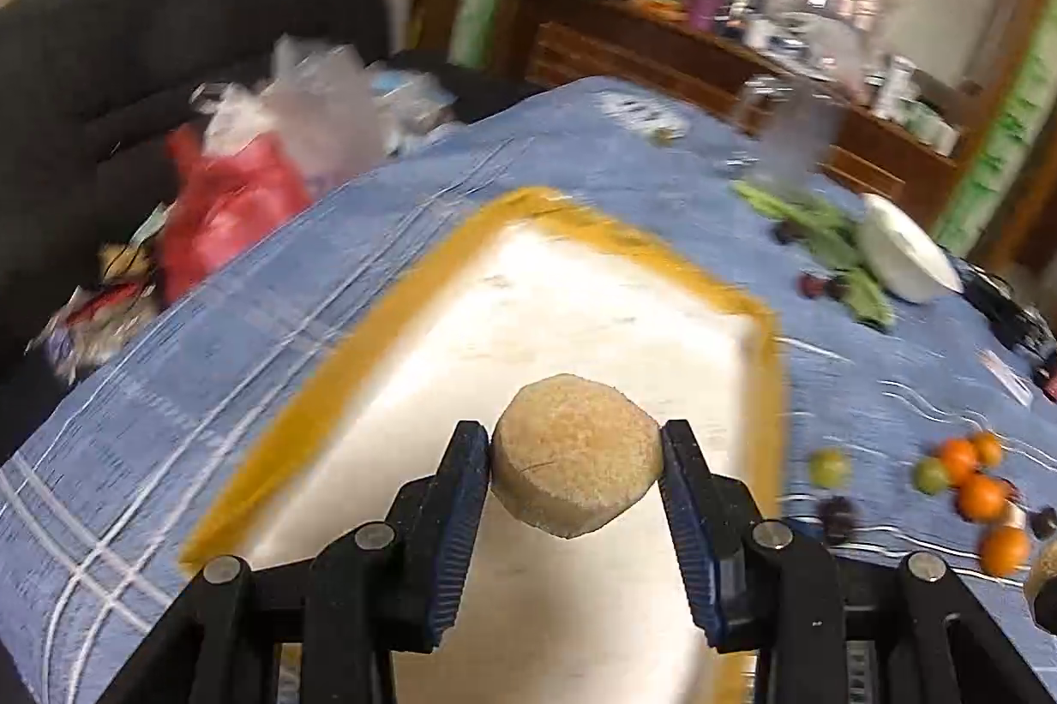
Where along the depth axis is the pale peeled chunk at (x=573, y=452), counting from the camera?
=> 10.7 centimeters
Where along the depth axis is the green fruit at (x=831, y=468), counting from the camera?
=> 26.1 centimeters
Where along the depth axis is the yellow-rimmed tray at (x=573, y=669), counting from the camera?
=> 16.5 centimeters
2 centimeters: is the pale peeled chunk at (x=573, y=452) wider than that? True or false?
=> true
